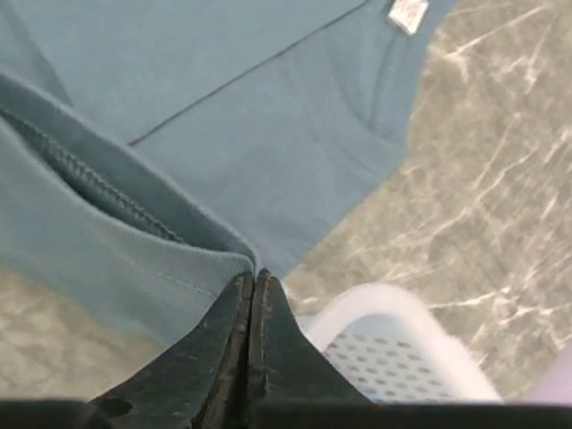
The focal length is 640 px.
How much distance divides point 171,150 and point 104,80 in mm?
48

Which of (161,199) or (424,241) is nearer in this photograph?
(161,199)

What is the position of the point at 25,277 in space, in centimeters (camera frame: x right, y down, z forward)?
(-12.4, 3.0, 30.1)

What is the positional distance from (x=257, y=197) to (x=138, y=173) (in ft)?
0.43

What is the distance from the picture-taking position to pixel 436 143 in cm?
41.9

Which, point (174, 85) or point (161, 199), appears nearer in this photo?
point (161, 199)

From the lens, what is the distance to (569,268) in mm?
502

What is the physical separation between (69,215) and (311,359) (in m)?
0.17

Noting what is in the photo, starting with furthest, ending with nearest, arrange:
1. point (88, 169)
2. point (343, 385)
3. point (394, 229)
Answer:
1. point (394, 229)
2. point (88, 169)
3. point (343, 385)

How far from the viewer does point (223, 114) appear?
1.127ft

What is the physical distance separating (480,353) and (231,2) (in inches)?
11.78

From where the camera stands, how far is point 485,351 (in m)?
0.47

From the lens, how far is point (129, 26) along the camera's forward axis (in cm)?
31.3

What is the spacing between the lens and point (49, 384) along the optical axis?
0.31 meters

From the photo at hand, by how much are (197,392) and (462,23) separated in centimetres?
39.0

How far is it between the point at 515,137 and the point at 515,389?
191 millimetres

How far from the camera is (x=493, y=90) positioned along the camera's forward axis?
0.44m

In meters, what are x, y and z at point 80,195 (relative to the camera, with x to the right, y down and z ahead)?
(-0.076, -0.007, 0.235)

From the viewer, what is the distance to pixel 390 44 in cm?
39.1

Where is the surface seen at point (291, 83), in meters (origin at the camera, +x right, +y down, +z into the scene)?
(0.003, -0.074, 0.361)

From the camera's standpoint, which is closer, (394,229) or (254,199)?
(254,199)

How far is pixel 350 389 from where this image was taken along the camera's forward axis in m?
0.08

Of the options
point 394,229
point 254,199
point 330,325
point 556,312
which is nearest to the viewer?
point 330,325
